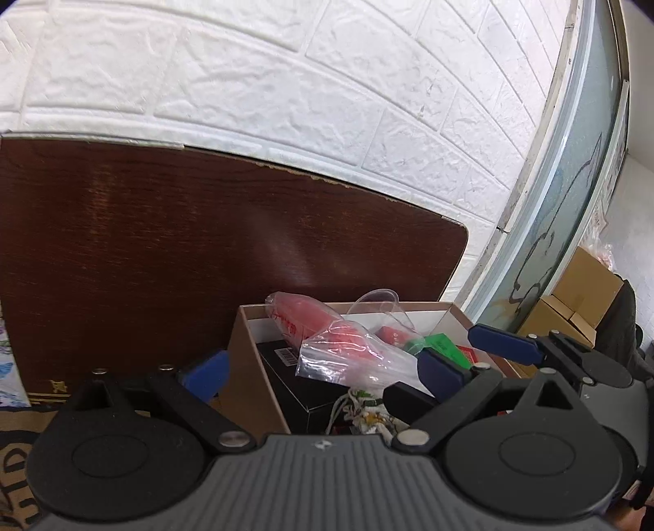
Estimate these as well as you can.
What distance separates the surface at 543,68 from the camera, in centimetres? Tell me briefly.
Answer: From where the picture was taken, the surface at 543,68 is about 34.6 centimetres away.
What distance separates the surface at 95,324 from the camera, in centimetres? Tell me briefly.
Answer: From where the picture was taken, the surface at 95,324 is about 17.8 centimetres away.
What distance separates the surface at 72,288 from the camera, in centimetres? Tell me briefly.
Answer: From where the picture was taken, the surface at 72,288 is about 15.6 centimetres away.
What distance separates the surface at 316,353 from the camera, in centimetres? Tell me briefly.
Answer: From where the picture was taken, the surface at 316,353 is about 15.6 centimetres away.
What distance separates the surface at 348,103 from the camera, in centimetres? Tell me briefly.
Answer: From where the picture was taken, the surface at 348,103 is about 23.4 centimetres away.
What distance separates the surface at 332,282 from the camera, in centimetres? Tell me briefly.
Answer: From where the picture was taken, the surface at 332,282 is about 28.1 centimetres away.
